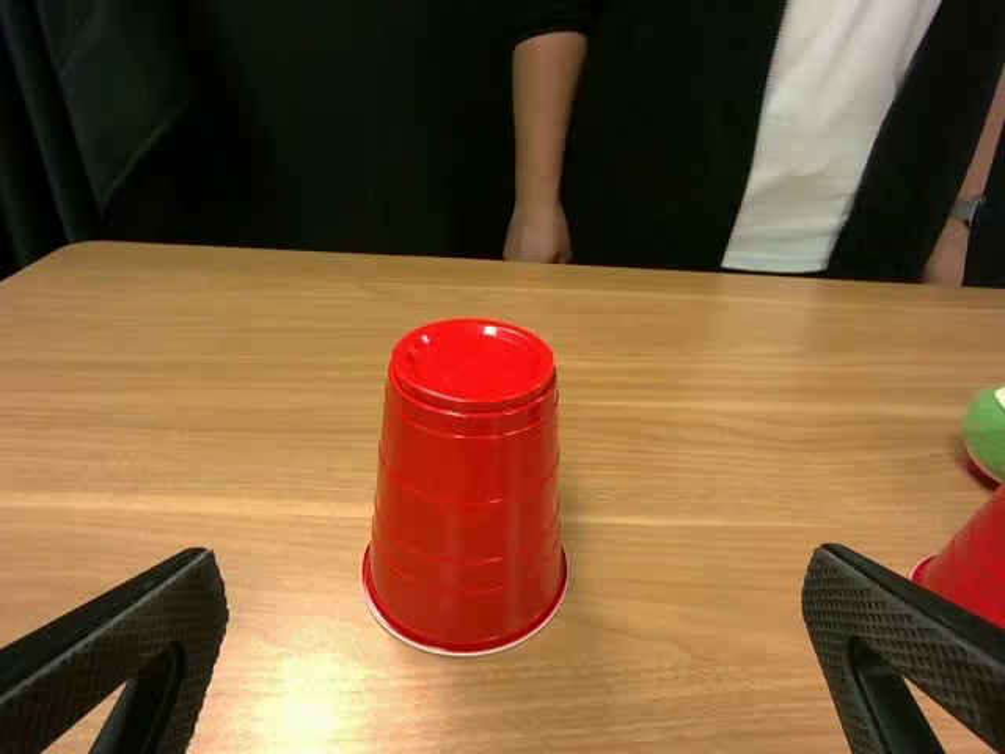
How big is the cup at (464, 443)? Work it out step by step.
Real size ≈ 13.3 cm
Edges: (464, 319), (464, 654)
Apparent size = 654 - 319 = 335 px
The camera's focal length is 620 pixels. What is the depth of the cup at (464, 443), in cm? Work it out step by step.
Distance = focal length · real size / apparent size = 620 · 13.3 / 335 = 24.6 cm
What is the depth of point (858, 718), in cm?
7.0
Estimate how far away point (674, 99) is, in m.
0.60
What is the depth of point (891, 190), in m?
0.63
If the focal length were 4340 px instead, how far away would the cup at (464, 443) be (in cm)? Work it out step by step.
Distance = focal length · real size / apparent size = 4340 · 13.3 / 335 = 172.3 cm
